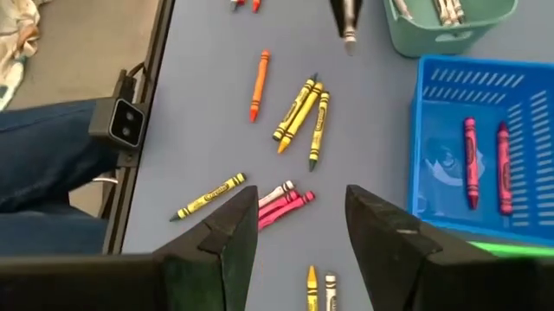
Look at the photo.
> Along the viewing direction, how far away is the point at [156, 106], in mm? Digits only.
339
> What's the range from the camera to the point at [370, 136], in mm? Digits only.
295
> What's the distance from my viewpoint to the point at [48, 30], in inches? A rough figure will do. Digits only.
60
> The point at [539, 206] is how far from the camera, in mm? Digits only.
226
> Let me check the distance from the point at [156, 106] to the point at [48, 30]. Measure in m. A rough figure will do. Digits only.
1.73
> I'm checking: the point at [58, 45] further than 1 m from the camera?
Yes
